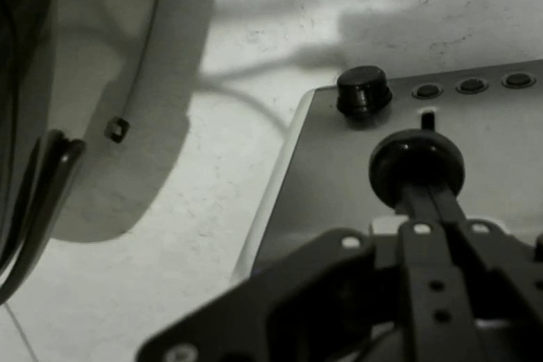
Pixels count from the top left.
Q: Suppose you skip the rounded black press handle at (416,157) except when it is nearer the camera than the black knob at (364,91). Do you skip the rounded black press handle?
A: no
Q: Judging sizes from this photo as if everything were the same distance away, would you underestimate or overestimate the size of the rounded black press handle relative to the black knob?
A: overestimate
